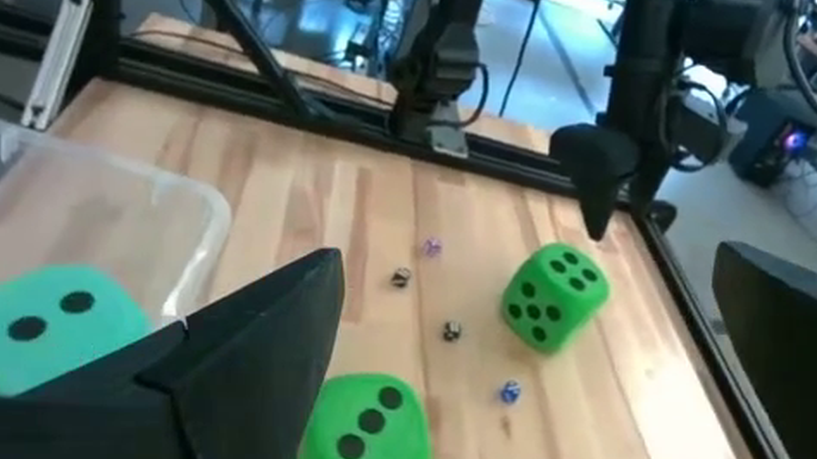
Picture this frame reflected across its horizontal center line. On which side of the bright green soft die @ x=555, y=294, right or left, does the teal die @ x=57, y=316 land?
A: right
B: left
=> B
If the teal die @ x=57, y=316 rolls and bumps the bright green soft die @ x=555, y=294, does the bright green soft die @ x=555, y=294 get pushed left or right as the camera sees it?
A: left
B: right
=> B
